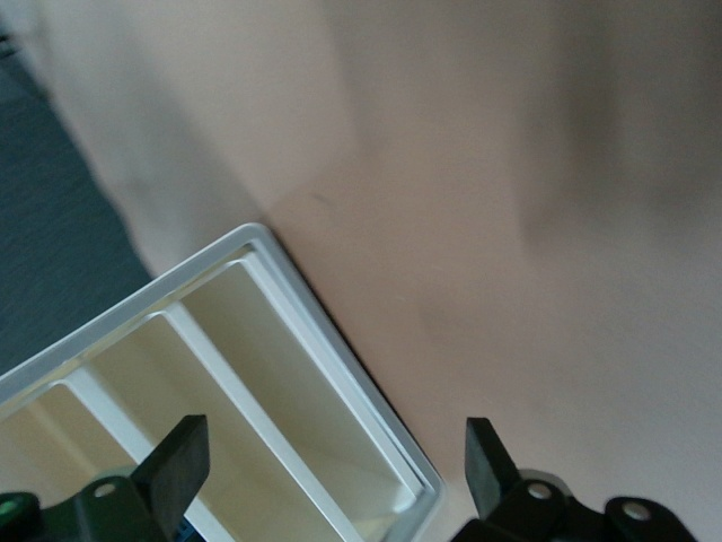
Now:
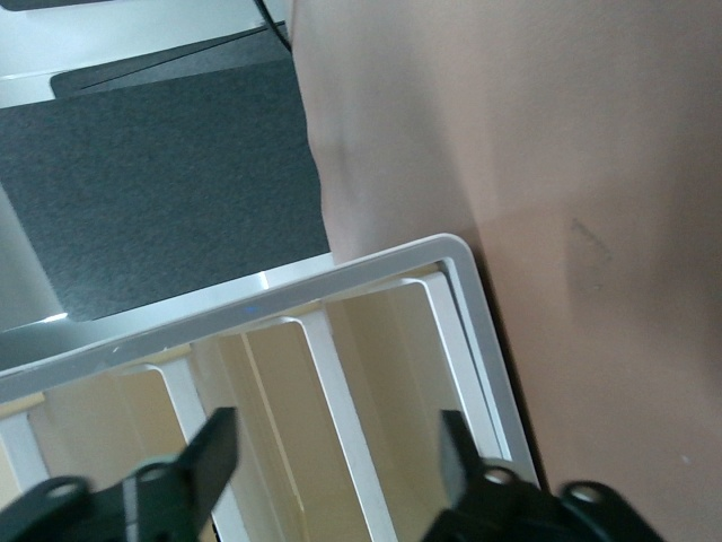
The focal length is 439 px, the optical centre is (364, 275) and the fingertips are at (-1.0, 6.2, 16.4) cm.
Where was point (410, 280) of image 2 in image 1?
[232, 262]
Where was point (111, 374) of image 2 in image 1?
[22, 397]
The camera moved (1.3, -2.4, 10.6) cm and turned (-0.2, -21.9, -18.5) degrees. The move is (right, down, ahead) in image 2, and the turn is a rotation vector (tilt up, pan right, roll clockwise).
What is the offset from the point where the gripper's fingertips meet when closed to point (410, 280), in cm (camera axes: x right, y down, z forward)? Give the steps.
Match in image 1: (232, 262)
Lens distortion: small
Corrected for the turn = (232, 262) rotated by (0.2, 21.9, 18.5) degrees = (412, 248)
Parallax in y = 248 - 280 = -32 px
Pixels from centre = 248 - 275 = -27 px
Depth = (focal length · move down - pixels from centre · move ahead) / parallax = (439 · (-2.4) - (-27) · 10.6) / (-32) = (-1053.6 - (-286.2)) / (-32) = -767.4 / (-32) = 24.0 cm
Right of the camera = (x - centre x) · depth / focal length = (410 - 364) · 24.0 / 439 = 2.5 cm
Down from the camera = (y - centre y) · depth / focal length = (280 - 275) · 24.0 / 439 = 0.3 cm
From the fingertips = (right, down, depth) - fingertips = (2.5, 0.3, 24.0) - (-1.0, 6.2, 16.4) = (3.5, -5.9, 7.6) cm
Between the fingers? no
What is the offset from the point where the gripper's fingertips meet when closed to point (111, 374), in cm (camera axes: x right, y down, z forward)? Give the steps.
Match in image 1: (22, 397)
Lens distortion: small
Corrected for the turn = (22, 397) rotated by (0.2, 21.9, 18.5) degrees = (221, 303)
Parallax in x = 221 - 111 = 110 px
Pixels from centre = 221 - 364 = -143 px
Depth = (focal length · move right - pixels from centre · move ahead) / parallax = (439 · 1.3 - (-143) · 10.6) / 110 = (570.7 - (-1515.8)) / 110 = 2086.5 / 110 = 19.0 cm
Right of the camera ≈ -11.1 cm
Down from the camera ≈ 4.3 cm
From the fingertips = (right, down, depth) - fingertips = (-11.1, 4.3, 19.0) - (-1.0, 6.2, 16.4) = (-10.1, -1.9, 2.6) cm
Between the fingers? no
